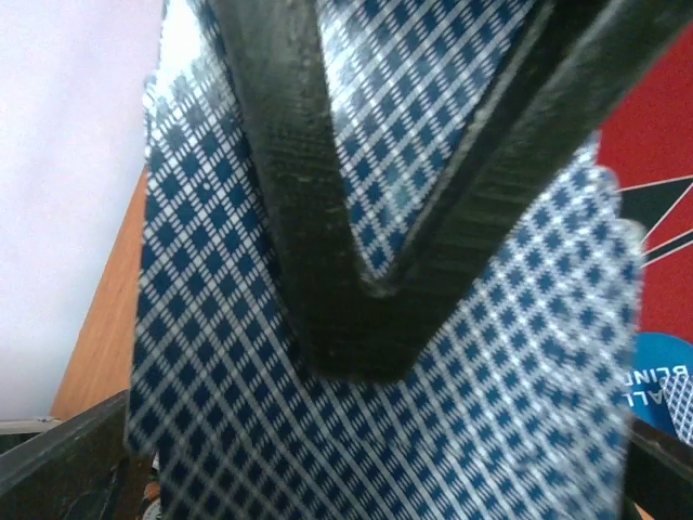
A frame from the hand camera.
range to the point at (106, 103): 44.8 centimeters
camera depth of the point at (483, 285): 6.2 centimeters
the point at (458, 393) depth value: 6.2 centimeters
